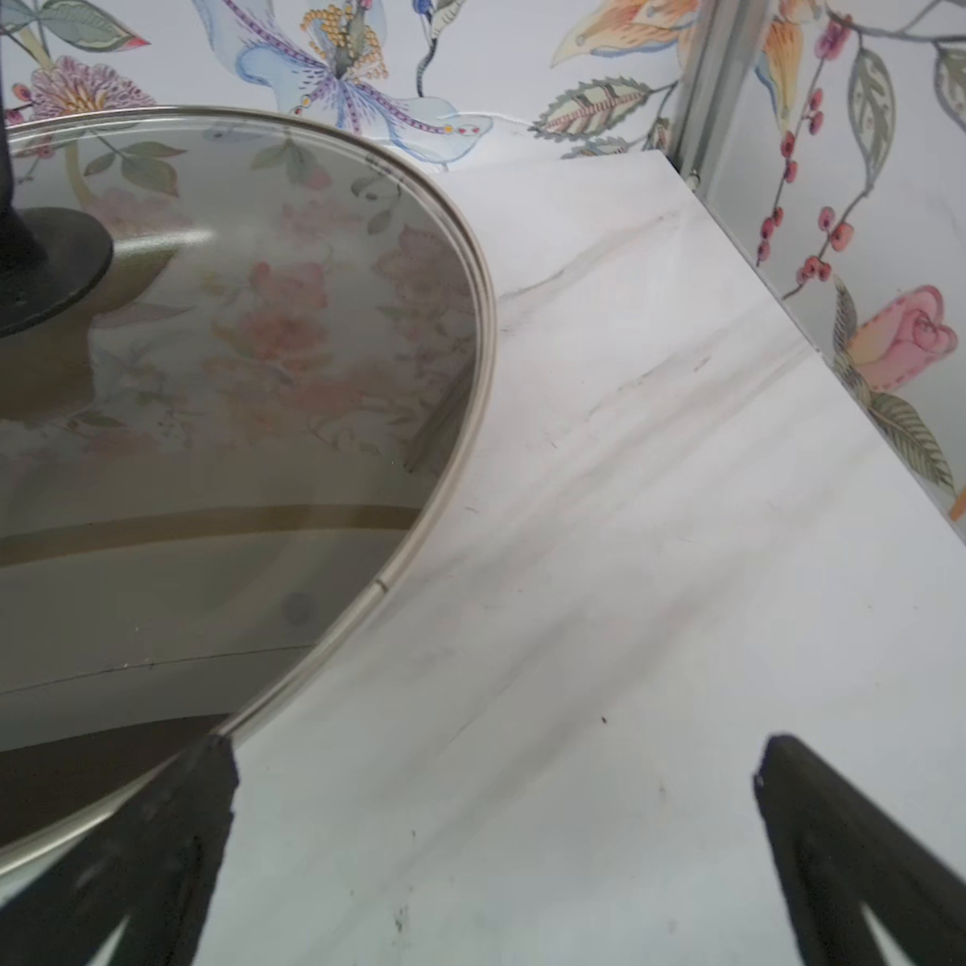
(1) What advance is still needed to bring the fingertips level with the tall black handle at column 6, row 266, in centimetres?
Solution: It's 10.5 cm.
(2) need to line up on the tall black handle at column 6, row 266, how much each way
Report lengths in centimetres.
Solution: 14.8 cm left and 6.5 cm up, then it's aligned.
